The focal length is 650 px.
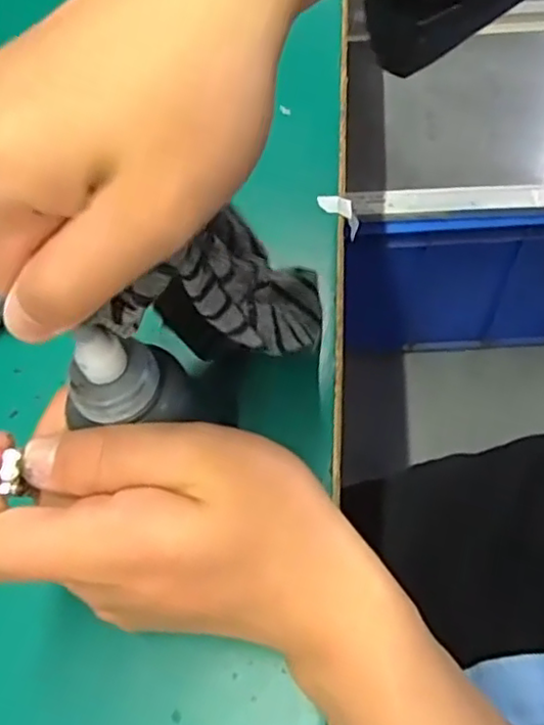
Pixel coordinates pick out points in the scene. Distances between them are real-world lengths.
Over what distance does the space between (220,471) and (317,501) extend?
0.124 feet

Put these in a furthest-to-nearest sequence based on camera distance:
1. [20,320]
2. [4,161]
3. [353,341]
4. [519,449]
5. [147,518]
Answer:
[353,341] → [519,449] → [147,518] → [20,320] → [4,161]

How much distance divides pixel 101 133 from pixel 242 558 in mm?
142

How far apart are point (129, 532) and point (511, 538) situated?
15.64 inches

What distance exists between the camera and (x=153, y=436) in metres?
0.229

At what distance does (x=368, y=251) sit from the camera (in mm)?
855

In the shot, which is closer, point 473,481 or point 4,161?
point 4,161

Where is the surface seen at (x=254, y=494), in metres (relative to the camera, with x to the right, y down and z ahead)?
(-0.006, 0.042, 0.227)

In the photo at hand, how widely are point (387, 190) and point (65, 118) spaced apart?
74.0cm

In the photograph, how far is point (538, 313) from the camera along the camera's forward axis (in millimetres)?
1046

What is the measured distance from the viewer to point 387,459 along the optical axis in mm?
1245

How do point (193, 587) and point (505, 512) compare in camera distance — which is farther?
point (505, 512)

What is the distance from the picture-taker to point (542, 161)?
1.140m

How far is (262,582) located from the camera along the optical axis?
0.230 metres

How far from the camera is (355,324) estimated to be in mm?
1082

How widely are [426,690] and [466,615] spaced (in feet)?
1.067

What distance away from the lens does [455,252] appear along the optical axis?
864 mm

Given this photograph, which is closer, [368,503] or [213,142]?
[213,142]

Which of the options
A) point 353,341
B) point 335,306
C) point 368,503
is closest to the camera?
point 335,306

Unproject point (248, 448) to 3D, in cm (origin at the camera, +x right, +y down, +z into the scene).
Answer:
(-0.8, 2.9, 23.9)

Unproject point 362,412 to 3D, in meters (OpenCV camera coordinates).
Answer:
(0.171, 0.087, 1.257)

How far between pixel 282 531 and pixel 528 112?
3.536 feet

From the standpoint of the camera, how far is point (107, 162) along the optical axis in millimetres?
153
